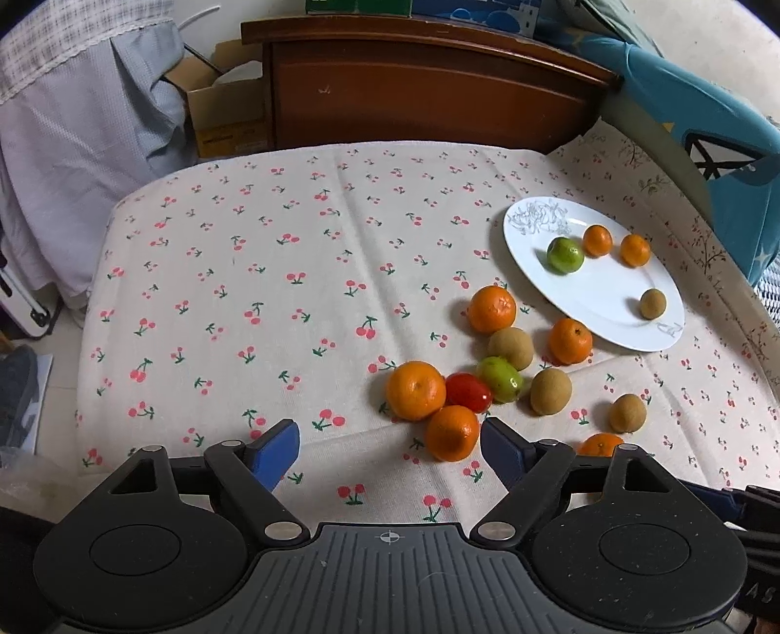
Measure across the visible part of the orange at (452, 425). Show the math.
Real span ≈ 2.9 cm
Endpoints: (452, 405), (452, 462)
Span in the image = 462 − 405 = 57 px
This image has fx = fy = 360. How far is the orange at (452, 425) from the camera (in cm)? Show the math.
Distance = focal length × real span ÷ span in the image = 360 × 2.9 ÷ 57 = 18.3 cm
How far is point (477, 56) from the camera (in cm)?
32.8
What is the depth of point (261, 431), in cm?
18.6
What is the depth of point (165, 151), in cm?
45.3
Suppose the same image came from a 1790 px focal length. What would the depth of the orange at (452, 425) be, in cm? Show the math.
Distance = focal length × real span ÷ span in the image = 1790 × 2.9 ÷ 57 = 91.1 cm
